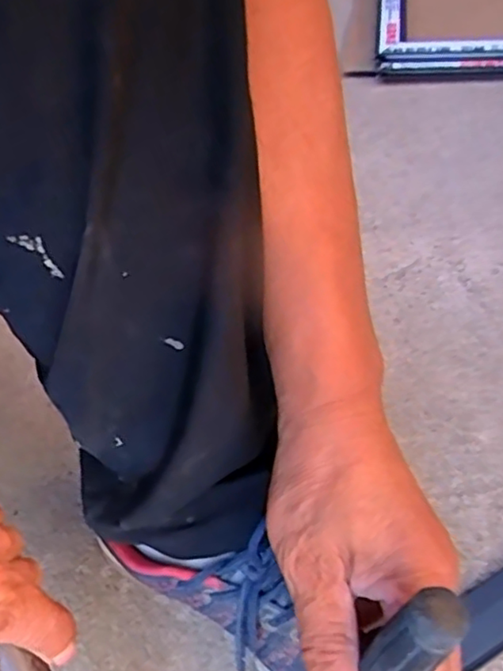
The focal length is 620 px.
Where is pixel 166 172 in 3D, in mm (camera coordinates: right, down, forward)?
(-27, -52, 208)

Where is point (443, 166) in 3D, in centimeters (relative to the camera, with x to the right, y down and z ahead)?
(21.4, -18.5, 69.9)

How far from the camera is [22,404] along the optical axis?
58.8 cm

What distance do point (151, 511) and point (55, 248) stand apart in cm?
15.0

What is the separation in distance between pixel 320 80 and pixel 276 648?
0.988 feet

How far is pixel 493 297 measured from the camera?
0.580 metres

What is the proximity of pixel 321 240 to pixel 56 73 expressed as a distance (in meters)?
0.133

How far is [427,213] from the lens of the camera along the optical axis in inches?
25.97

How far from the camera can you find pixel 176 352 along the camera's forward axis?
0.895 ft

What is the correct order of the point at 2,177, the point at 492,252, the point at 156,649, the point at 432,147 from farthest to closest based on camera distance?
the point at 432,147
the point at 492,252
the point at 156,649
the point at 2,177

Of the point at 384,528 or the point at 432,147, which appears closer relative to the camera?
the point at 384,528

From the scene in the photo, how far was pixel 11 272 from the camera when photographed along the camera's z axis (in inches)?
8.95

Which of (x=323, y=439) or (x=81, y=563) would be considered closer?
(x=323, y=439)

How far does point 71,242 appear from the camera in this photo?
8.47 inches

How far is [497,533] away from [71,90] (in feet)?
1.328

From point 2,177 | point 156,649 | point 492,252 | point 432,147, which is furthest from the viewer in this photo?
point 432,147

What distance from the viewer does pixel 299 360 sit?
0.274 metres

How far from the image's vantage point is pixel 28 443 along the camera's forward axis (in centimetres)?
55.7

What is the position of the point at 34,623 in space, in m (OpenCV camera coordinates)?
(-0.108, 0.143, 0.301)

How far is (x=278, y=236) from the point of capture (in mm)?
274

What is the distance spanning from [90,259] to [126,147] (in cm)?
4.3

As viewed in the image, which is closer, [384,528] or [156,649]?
[384,528]

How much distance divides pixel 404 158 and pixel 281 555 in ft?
1.880
